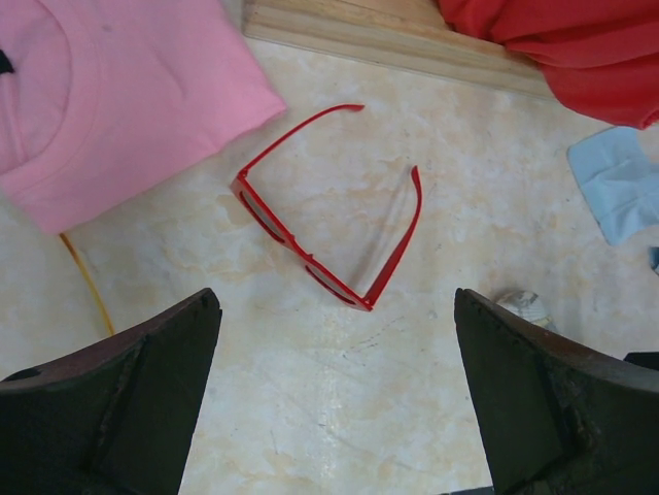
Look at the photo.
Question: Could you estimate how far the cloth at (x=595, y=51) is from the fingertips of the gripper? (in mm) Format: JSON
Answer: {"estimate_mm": 305}

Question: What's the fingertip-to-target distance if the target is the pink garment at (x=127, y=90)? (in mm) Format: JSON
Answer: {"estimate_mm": 230}

